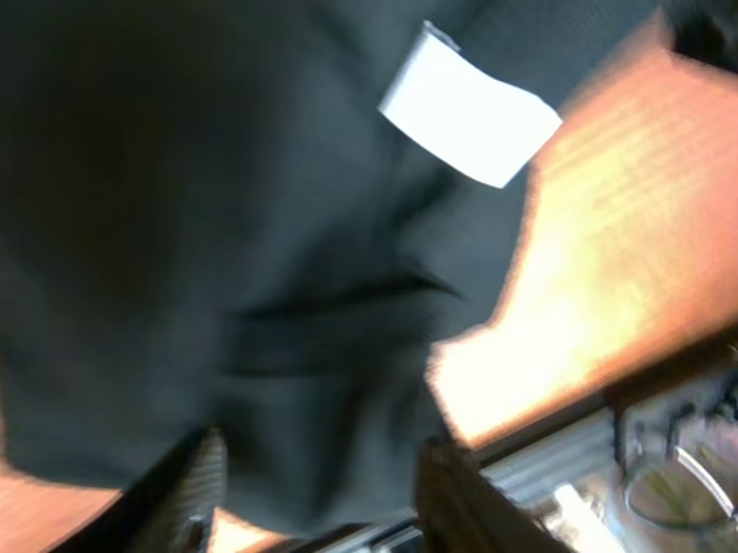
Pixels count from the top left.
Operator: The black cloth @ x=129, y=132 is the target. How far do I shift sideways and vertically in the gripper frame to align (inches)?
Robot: 2.5 inches left, 1.7 inches up
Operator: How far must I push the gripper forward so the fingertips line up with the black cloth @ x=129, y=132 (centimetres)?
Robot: about 9.8 centimetres
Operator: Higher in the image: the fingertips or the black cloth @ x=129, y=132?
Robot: the black cloth @ x=129, y=132
